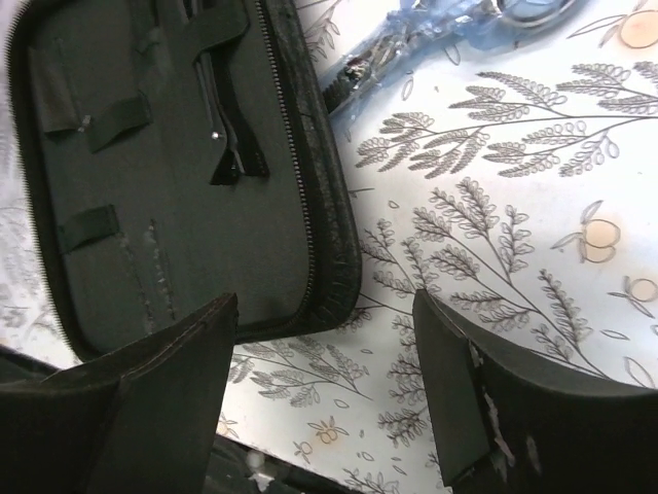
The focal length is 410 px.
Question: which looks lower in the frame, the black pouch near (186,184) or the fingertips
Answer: the fingertips

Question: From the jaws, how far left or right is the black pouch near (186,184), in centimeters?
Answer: 7 cm to the left

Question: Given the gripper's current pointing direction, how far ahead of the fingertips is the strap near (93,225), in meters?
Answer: 0.07 m

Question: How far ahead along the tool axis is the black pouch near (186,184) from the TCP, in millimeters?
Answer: 74 mm

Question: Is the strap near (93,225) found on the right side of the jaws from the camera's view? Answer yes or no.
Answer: no

